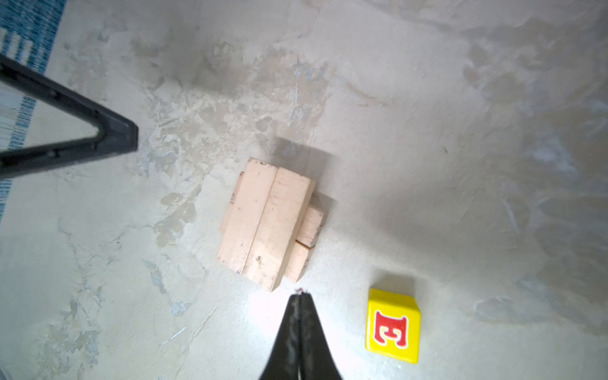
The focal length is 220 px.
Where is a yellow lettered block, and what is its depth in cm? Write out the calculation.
Pixel: (393, 312)
Opposite edges: (367, 324), (419, 327)
Apparent size = √((419 − 367)² + (327 − 324)²) = 52 px
Actual size ≈ 2.8 cm
Depth = focal length × actual size ÷ apparent size = 220 × 2.8 ÷ 52 = 11.8 cm
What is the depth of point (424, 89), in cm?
14.6
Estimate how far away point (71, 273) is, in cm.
26.0
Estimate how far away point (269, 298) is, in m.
0.172
